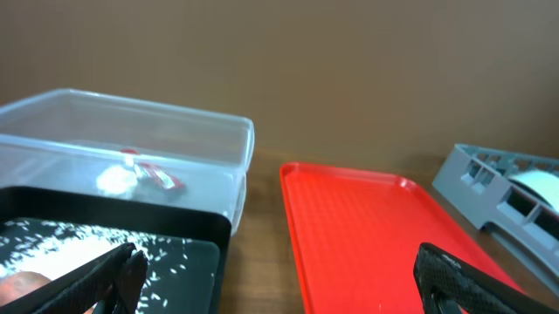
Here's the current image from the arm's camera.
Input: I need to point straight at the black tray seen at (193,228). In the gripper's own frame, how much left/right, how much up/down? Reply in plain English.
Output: Move the gripper 105 millimetres left and 157 millimetres down.
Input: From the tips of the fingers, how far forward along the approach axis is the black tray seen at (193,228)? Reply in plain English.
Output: Still 201 millimetres.
